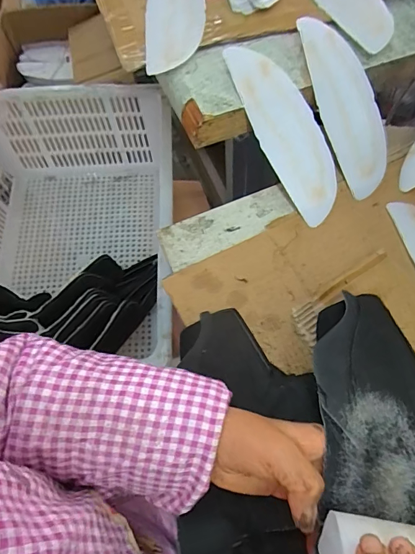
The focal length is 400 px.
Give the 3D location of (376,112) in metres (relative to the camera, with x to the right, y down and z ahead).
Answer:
(0.204, -0.194, 0.482)

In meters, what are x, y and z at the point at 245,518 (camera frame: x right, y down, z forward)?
(0.032, 0.200, 0.311)

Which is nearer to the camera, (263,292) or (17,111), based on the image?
(263,292)

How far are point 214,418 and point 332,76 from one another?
420mm

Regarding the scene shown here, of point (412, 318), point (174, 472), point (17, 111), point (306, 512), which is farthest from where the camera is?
point (17, 111)

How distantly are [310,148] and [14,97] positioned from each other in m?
0.633

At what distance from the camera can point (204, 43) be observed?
0.516 m

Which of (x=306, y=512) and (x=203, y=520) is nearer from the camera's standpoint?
(x=306, y=512)

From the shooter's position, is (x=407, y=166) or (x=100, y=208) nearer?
(x=407, y=166)

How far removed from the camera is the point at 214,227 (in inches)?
18.57

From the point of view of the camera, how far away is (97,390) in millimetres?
283

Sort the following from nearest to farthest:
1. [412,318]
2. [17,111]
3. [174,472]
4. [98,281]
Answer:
[174,472] < [412,318] < [98,281] < [17,111]

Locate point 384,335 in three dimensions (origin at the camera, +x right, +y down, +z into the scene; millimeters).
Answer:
(146, 49, 311)

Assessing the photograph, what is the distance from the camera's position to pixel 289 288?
0.421 meters

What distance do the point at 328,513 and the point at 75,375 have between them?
0.653 ft

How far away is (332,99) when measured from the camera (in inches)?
19.04

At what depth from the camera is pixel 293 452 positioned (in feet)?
0.779

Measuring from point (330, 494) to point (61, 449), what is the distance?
185 millimetres

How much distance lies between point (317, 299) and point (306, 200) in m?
0.123

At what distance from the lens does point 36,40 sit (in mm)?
1281

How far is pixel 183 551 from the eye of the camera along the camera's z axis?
1.023 feet

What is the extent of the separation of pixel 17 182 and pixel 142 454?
85.0cm

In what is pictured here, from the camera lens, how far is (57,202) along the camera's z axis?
919 mm
